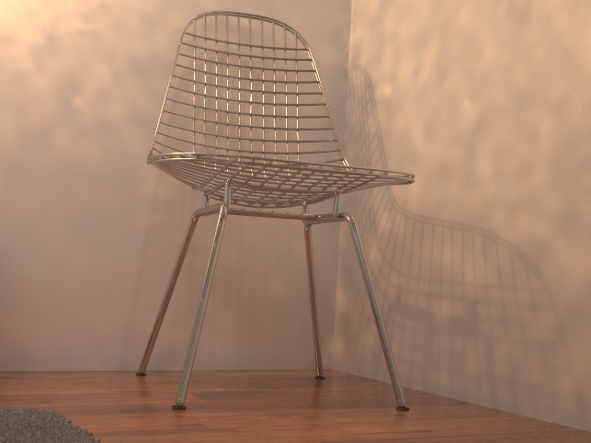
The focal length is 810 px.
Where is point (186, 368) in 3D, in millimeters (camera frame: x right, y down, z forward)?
(-200, 268, 1462)

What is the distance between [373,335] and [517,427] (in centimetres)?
64

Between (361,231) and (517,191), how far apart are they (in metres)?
0.55

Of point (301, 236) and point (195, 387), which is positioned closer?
point (195, 387)

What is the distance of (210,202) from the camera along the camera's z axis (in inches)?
81.0

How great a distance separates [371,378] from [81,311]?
75cm

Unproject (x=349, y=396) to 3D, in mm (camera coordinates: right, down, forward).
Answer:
(116, 375, 1727)

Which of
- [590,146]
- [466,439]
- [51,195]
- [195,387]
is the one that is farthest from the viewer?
[51,195]

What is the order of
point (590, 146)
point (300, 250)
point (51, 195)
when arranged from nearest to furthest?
point (590, 146) → point (51, 195) → point (300, 250)

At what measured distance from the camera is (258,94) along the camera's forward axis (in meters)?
2.14

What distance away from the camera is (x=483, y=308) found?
5.70 ft

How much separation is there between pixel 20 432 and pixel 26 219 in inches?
34.1

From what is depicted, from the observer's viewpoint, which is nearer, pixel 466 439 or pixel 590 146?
pixel 466 439

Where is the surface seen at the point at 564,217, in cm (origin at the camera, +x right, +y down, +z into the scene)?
(51, -1, 157)

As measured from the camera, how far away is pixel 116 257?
1.93 meters

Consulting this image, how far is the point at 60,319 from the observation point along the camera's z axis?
185 cm

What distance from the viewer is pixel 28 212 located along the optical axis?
1.83 meters

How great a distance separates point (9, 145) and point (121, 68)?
33 cm

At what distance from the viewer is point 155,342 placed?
1969mm

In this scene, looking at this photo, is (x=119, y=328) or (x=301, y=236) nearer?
(x=119, y=328)

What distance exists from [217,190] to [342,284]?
1.94 feet

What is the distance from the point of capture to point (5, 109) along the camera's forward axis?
181 centimetres

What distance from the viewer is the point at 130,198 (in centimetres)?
195
